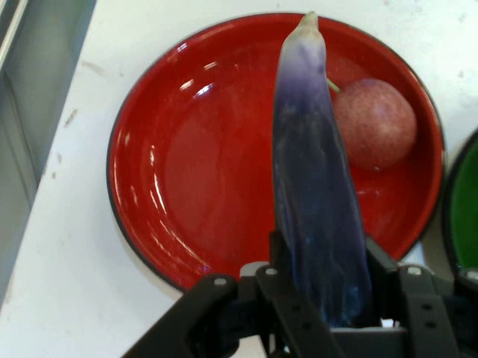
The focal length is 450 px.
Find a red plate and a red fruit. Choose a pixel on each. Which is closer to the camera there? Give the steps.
Red plate: at (180, 171), depth ≈ 36.5 cm
Red fruit: at (375, 123), depth ≈ 30.1 cm
Compare the depths: 30.1 < 36.5
Closer: red fruit
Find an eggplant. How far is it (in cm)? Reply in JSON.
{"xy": [317, 202], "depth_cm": 15.9}
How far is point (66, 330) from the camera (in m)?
0.332
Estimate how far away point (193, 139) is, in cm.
37.6
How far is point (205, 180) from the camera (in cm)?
36.1
